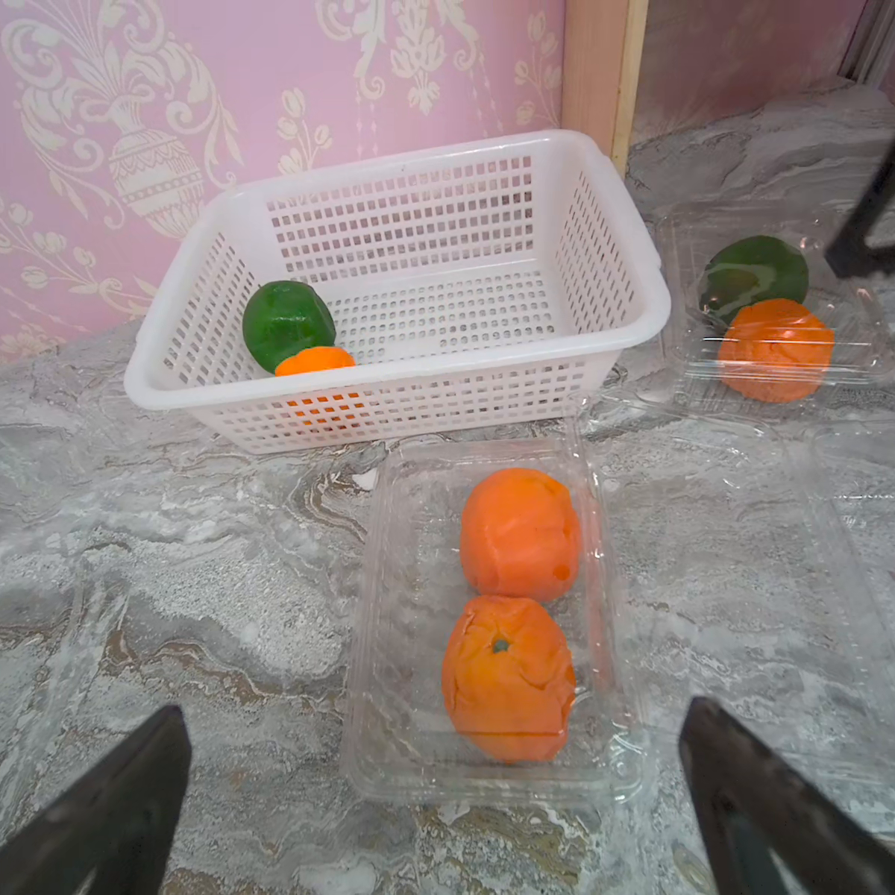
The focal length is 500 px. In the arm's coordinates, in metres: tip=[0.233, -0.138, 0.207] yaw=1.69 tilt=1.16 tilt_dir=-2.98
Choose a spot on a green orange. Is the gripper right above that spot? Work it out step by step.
Green orange: at (752, 272)
Going straight down, the gripper lands at: (486, 823)
Gap right in the picture ~ 0.224 m
Gap up in the picture ~ 0.309 m
Picture right, in the arm's axes = (cos(yaw), sin(yaw)) = (cos(1.69), sin(1.69)) = (-0.119, 0.993)
Picture up, in the arm's axes = (-sin(yaw), cos(yaw)) = (-0.993, -0.119)
Move = gap right * picture right + gap up * picture up = 0.224 * (-0.119, 0.993) + 0.309 * (-0.993, -0.119) = (-0.333, 0.186) m
Goal = tip + move = (0.233, -0.138) + (-0.333, 0.186) = (-0.100, 0.048) m
Length of the move = sqrt((-0.333)**2 + 0.186**2) = 0.381 m
Lined up (within 0.02 m)? 0.381 >= 0.02, so no
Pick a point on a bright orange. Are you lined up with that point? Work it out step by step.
Bright orange: at (777, 347)
Going straight down, the gripper lands at: (486, 823)
Gap right in the picture ~ 0.211 m
Gap up in the picture ~ 0.232 m
Picture right, in the arm's axes = (cos(yaw), sin(yaw)) = (cos(1.69), sin(1.69)) = (-0.119, 0.993)
Picture up, in the arm's axes = (-sin(yaw), cos(yaw)) = (-0.993, -0.119)
Move = gap right * picture right + gap up * picture up = 0.211 * (-0.119, 0.993) + 0.232 * (-0.993, -0.119) = (-0.255, 0.182) m
Goal = tip + move = (0.233, -0.138) + (-0.255, 0.182) = (-0.022, 0.044) m
Length of the move = sqrt((-0.255)**2 + 0.182**2) = 0.313 m
Lined up (within 0.02 m)? 0.313 >= 0.02, so no
